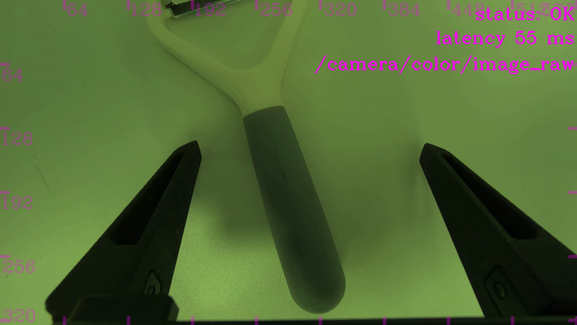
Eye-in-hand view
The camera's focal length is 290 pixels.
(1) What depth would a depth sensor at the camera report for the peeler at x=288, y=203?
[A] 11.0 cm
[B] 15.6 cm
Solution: A
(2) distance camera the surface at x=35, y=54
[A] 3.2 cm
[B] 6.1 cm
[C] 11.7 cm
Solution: C
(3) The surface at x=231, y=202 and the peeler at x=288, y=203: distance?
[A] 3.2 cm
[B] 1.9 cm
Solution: A
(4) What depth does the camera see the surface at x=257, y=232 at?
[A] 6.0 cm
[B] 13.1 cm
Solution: B
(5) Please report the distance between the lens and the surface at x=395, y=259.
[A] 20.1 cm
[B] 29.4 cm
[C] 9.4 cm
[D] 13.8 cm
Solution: D
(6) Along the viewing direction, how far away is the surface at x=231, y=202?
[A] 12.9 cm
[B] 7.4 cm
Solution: A
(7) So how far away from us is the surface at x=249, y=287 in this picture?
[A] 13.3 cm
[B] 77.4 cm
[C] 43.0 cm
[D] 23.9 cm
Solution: A
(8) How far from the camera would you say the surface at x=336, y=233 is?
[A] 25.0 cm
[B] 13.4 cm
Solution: B
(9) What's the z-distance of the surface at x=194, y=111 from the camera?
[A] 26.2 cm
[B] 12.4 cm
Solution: B
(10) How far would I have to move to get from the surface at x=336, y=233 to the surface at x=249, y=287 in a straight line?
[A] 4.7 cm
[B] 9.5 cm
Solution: A
